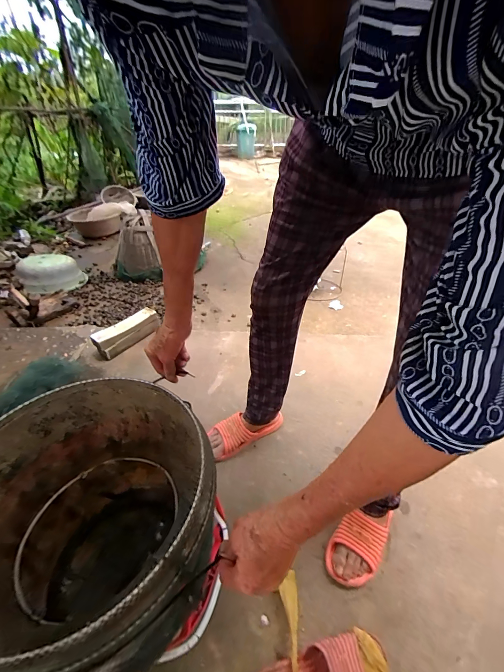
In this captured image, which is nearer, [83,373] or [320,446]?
[320,446]

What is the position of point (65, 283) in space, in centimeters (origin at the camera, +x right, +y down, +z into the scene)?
(-96.9, -27.0, 154.2)

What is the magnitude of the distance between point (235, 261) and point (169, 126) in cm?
172.4

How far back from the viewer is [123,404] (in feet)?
1.595

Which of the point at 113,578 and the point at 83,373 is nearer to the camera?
the point at 113,578

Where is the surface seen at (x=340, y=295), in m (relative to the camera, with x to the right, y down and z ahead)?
(0.451, -0.207, 1.507)

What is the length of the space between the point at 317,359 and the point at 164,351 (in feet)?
2.138

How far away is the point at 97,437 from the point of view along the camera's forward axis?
0.515 m

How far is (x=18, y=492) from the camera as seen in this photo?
43.2cm

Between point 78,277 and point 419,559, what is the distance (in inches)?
73.13

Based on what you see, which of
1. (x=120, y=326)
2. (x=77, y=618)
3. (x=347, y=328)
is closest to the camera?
(x=77, y=618)

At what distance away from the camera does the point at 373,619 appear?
0.518 metres

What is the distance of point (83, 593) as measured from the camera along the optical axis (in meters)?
0.441

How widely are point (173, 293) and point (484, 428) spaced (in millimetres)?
393

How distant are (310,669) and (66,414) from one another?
0.544 m

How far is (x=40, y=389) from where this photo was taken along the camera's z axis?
0.784 metres

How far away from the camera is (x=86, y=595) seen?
1.443 feet

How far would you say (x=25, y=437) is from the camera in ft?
1.389

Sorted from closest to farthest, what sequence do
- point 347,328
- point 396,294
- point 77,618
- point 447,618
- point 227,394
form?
point 77,618 < point 447,618 < point 227,394 < point 347,328 < point 396,294

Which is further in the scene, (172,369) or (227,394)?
(227,394)

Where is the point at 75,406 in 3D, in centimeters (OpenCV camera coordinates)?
(-27.6, 11.0, 46.4)

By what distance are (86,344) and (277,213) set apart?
34.64 inches

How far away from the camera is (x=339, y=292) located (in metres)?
1.522
